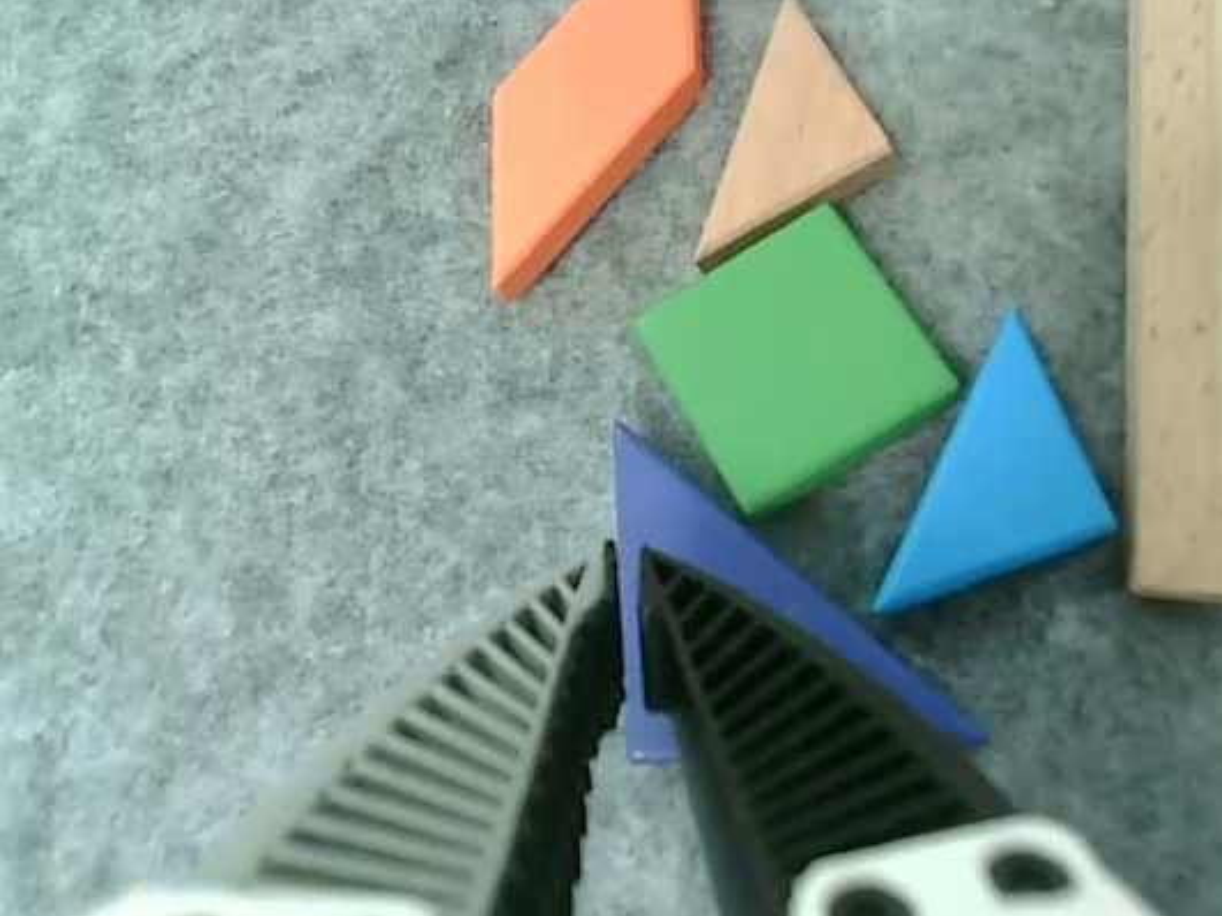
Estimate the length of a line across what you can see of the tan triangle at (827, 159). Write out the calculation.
Actual span ≈ 2.4 cm
Endpoints: (736, 128), (878, 177)
Span in the image = √((878 − 736)² + (177 − 128)²) = 150 px
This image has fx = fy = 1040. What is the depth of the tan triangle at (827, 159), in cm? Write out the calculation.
Depth = focal length × actual span ÷ span in the image = 1040 × 2.4 ÷ 150 = 16.6 cm
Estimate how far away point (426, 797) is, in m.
0.083
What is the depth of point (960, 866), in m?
0.070
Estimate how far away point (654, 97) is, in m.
0.165
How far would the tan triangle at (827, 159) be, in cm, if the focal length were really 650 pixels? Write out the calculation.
Depth = focal length × actual span ÷ span in the image = 650 × 2.4 ÷ 150 = 10.4 cm
